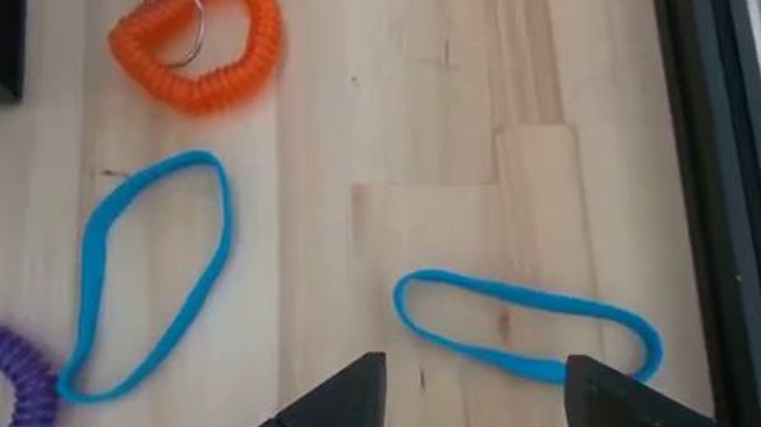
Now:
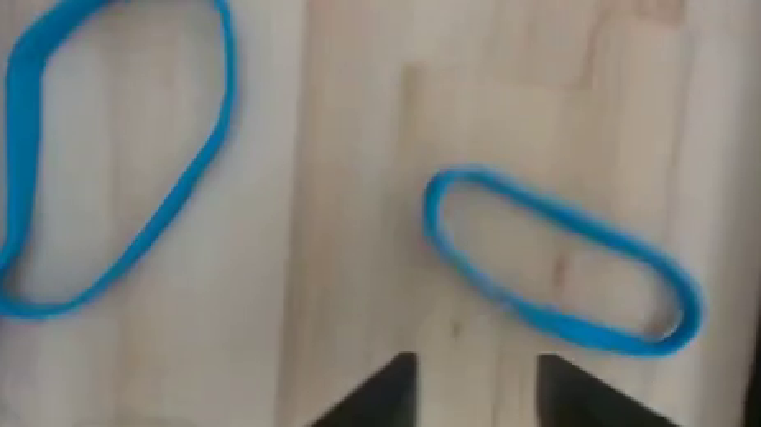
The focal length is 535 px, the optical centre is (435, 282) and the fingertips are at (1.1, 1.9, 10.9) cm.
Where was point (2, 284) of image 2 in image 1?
[73, 379]
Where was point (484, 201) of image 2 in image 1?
[431, 281]
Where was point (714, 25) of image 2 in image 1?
[591, 118]
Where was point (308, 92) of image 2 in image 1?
[283, 217]
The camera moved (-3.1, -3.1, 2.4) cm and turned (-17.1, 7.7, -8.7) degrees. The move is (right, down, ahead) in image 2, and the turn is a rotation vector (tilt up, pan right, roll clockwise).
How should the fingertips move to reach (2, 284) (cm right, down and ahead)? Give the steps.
Match in image 1: (73, 379)
Lens distortion: small
Corrected for the turn = (73, 379) rotated by (17.1, -7.7, 8.7) degrees = (-45, 152)
Shift in y = 152 - 284 = -132 px
Pixels from centre = 152 - 282 = -130 px
Depth = (focal length × move down - pixels from centre × move ahead) / shift = (535 × (-3.1) - (-130) × 2.4) / (-132) = (-1658.5 - (-312)) / (-132) = -1346.5 / (-132) = 10.2 cm
Right of the camera ≈ -8.4 cm
Down from the camera ≈ 0.1 cm
Offset = (right, down, depth) - fingertips = (-8.4, 0.1, 10.2) - (1.1, 1.9, 10.9) = (-9.5, -1.8, -0.7) cm
Would the fingertips close on that exact spot? no
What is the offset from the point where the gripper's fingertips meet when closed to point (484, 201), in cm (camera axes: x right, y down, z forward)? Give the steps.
Match in image 1: (431, 281)
Lens distortion: small
Corrected for the turn = (431, 281) rotated by (17.1, -7.7, 8.7) degrees = (369, 109)
Shift in x = 369 - 484 = -115 px
Pixels from centre = 369 - 435 = -66 px
Depth = (focal length × move right - pixels from centre × move ahead) / shift = (535 × (-3.1) - (-66) × 2.4) / (-115) = (-1658.5 - (-158.4)) / (-115) = -1500.1 / (-115) = 13.0 cm
Right of the camera = (x - centre x) × depth / focal length = (484 - 435) × 13.0 / 535 = 1.2 cm
Down from the camera = (y - centre y) × depth / focal length = (201 - 282) × 13.0 / 535 = -2.0 cm
Offset = (right, down, depth) - fingertips = (1.2, -2.0, 13.0) - (1.1, 1.9, 10.9) = (0.1, -3.9, 2.1) cm
Would the fingertips close on that exact spot? no
